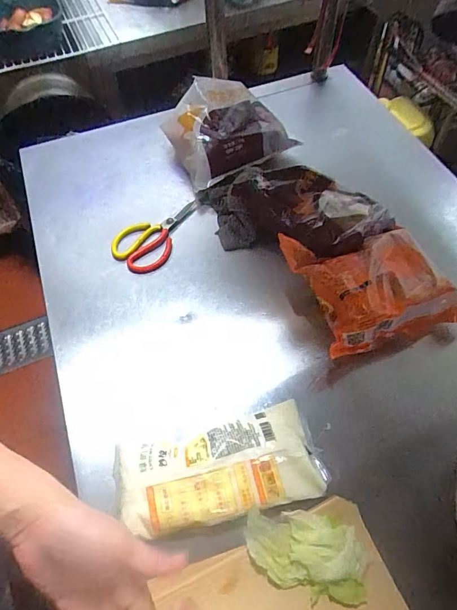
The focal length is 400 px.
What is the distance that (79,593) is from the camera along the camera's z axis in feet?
1.14

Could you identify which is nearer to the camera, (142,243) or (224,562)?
(224,562)

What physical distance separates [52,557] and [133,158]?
0.76m

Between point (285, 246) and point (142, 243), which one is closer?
point (285, 246)

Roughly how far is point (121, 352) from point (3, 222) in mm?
1419

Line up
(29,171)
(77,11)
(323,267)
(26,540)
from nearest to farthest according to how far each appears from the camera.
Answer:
(26,540) < (323,267) < (29,171) < (77,11)

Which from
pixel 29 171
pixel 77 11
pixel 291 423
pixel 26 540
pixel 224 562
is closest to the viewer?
pixel 26 540

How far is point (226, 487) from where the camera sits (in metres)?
0.48

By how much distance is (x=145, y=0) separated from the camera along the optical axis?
1549mm

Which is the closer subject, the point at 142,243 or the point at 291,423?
the point at 291,423

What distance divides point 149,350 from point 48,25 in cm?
119.9

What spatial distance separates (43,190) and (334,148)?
0.67m

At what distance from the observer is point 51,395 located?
65.21 inches

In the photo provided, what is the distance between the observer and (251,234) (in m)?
0.71

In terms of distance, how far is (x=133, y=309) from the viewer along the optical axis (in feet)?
2.22

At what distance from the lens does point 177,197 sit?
793 mm

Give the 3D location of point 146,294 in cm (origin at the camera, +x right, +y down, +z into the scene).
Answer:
(-14.4, -1.8, 69.4)

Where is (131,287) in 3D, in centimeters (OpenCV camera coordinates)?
(-17.4, -3.2, 70.7)

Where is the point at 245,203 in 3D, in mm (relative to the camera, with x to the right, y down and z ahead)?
(31, -185, 723)

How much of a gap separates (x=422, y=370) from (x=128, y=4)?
1562 mm

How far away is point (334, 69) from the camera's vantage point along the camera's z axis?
3.111 feet

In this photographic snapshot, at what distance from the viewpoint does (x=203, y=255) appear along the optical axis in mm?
737

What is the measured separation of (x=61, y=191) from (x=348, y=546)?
83.3 centimetres
